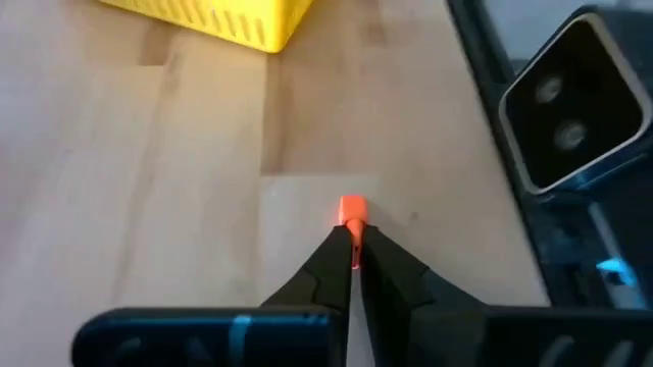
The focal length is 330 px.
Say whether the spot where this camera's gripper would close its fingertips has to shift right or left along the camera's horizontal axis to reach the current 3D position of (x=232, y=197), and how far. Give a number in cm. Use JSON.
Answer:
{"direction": "left", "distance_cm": 4.3}

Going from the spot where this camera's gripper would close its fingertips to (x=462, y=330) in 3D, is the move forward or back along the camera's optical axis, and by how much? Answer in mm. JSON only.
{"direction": "back", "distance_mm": 68}

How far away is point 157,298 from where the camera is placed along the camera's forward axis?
98mm

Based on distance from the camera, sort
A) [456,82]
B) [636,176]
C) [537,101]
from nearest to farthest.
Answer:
[636,176], [537,101], [456,82]

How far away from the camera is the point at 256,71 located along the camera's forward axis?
139 millimetres

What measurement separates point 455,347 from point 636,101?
8.1 cm

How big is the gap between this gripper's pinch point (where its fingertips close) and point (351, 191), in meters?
0.019

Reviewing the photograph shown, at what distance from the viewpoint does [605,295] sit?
101mm

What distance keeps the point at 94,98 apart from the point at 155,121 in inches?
1.12

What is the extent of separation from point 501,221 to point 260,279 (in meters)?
0.084

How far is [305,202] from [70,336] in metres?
0.077

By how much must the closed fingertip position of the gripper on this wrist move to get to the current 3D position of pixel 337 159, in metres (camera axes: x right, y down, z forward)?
(-0.007, -0.029, 0.013)

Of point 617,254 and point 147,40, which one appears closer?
point 617,254

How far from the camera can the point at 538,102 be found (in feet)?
0.356

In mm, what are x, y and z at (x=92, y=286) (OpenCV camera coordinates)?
(-71, 30, 98)

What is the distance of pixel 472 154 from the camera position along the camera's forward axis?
0.127 m

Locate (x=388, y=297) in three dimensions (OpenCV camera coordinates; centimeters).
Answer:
(1.2, 2.3, 6.9)

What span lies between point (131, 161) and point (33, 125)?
42 mm

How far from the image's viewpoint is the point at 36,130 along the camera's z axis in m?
0.121

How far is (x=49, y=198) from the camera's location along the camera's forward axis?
109mm

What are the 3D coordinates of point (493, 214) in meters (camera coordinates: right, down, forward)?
(0.058, 0.010, 0.116)

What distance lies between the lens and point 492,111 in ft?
0.438

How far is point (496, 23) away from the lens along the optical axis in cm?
15.8

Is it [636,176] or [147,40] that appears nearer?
[636,176]

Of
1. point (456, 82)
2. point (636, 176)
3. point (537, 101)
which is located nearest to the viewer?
point (636, 176)

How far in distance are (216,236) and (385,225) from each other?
0.056 meters

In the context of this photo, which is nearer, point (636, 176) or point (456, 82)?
point (636, 176)
